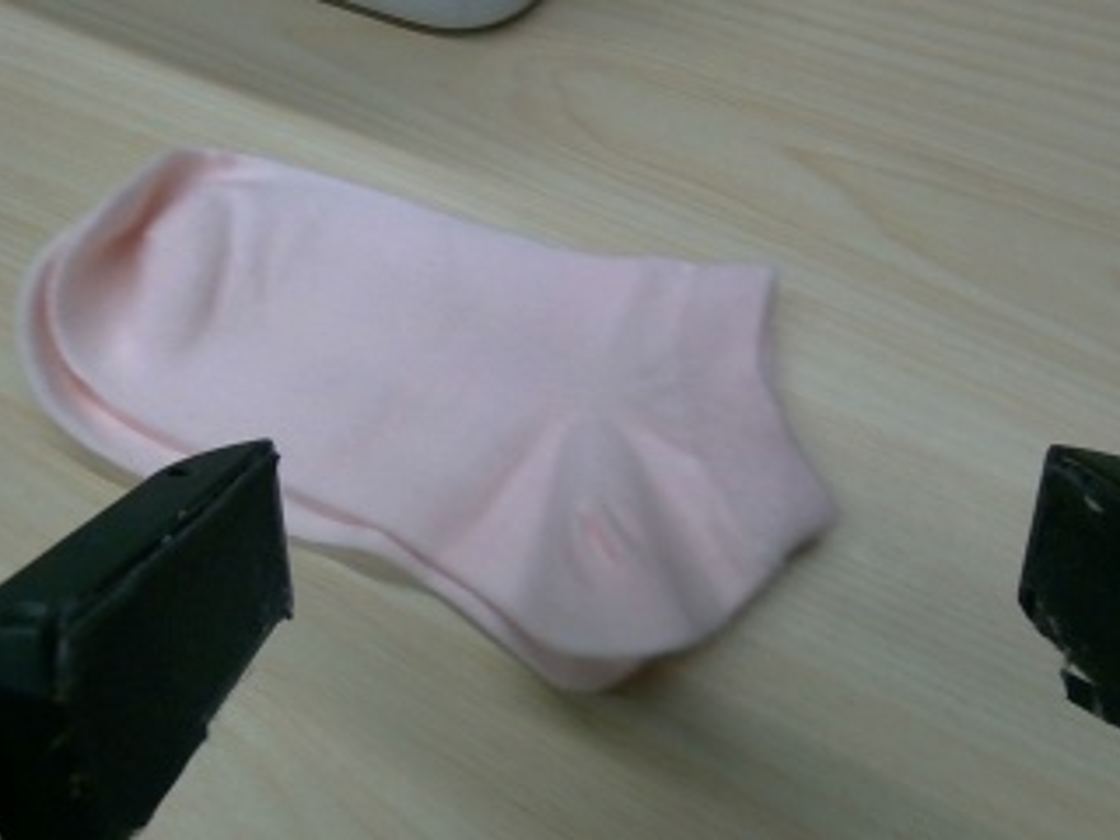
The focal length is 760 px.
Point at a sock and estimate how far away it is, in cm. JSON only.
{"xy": [425, 439], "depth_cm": 17.6}
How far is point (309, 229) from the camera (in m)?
0.20
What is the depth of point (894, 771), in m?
0.14
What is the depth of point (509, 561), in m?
0.16
